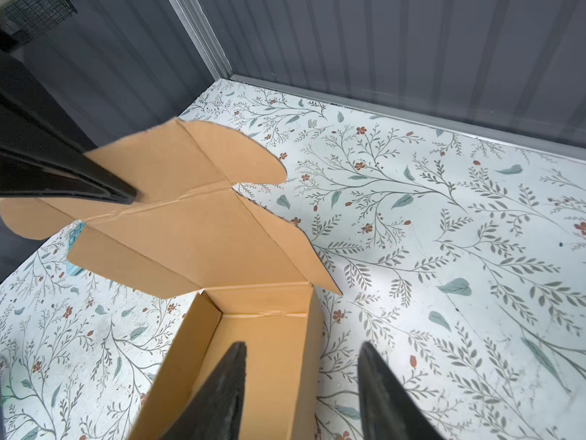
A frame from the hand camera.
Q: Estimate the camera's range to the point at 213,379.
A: About 0.075 m
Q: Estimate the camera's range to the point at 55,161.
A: About 0.126 m
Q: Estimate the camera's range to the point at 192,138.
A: About 0.121 m
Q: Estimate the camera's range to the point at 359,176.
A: About 0.378 m
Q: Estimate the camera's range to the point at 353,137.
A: About 0.422 m
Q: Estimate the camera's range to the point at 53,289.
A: About 0.493 m
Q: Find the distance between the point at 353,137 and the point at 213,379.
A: About 0.411 m
